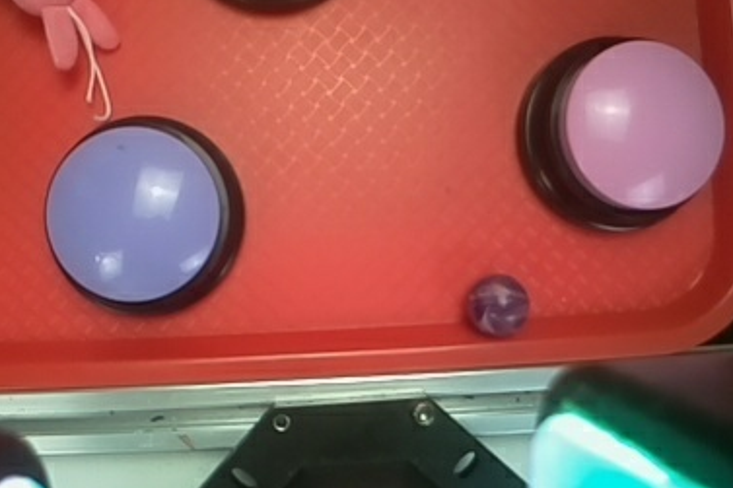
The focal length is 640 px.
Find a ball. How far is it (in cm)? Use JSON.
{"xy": [494, 306], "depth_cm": 27.1}
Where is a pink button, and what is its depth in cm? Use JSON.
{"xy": [640, 125], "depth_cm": 26.1}
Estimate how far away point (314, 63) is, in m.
0.295
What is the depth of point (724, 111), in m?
0.290
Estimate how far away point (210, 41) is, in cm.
29.4
